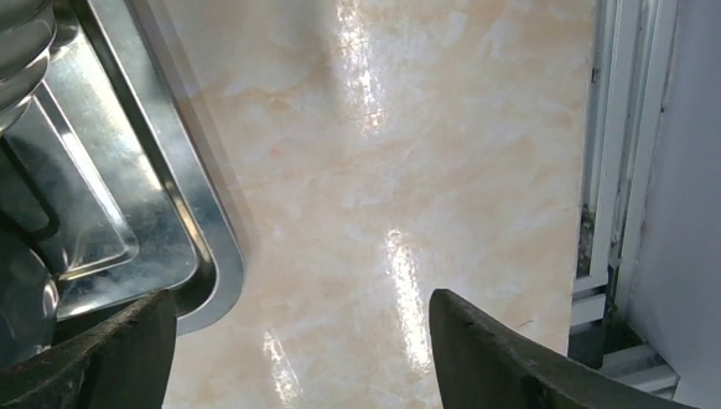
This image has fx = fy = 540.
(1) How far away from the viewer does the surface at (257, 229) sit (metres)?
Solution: 0.230
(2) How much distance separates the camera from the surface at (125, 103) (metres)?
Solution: 0.186
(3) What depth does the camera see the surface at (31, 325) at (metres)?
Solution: 0.180
